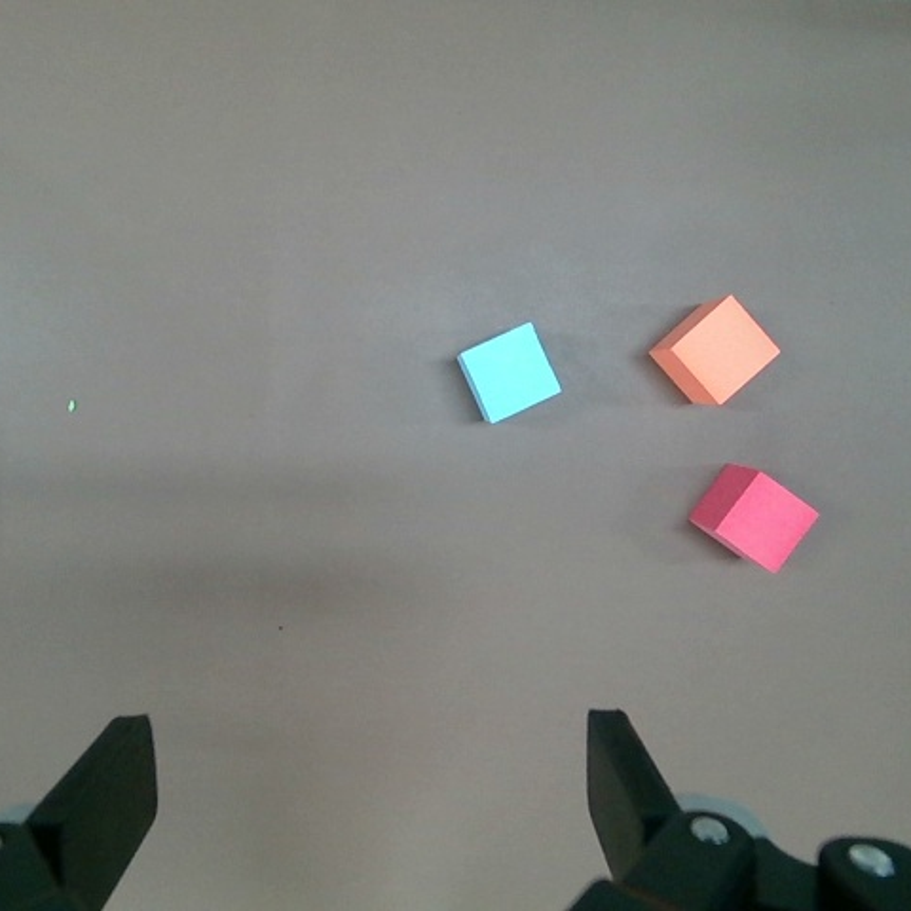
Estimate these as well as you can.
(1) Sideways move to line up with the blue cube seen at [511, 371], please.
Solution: 8.5cm to the right
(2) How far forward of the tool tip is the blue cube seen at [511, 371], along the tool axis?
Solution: ~41.2cm
